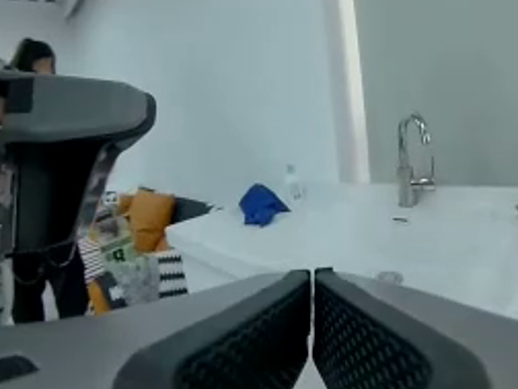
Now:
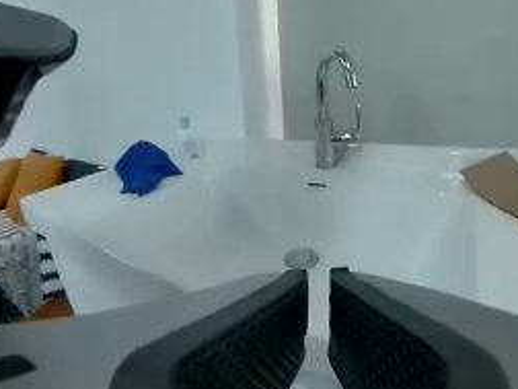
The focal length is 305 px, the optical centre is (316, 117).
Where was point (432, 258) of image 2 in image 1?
[486, 271]
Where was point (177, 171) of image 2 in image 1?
[286, 209]
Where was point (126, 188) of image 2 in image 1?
[248, 221]
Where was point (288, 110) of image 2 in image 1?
[373, 157]
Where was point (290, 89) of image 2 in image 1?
[374, 140]
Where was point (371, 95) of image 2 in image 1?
[443, 144]
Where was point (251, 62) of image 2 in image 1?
[342, 119]
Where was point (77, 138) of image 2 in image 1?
[192, 180]
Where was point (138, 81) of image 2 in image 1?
[245, 133]
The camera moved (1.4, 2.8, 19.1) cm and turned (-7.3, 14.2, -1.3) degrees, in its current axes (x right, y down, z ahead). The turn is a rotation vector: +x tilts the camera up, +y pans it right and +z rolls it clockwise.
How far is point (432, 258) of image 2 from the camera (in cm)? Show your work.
Same point in image 1: (486, 271)
Lens distortion: too large to triangulate
Estimated depth ≈ 36.4 cm
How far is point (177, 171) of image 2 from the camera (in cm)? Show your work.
Same point in image 1: (286, 209)
Lens distortion: too large to triangulate
Estimated depth ≈ 72.2 cm
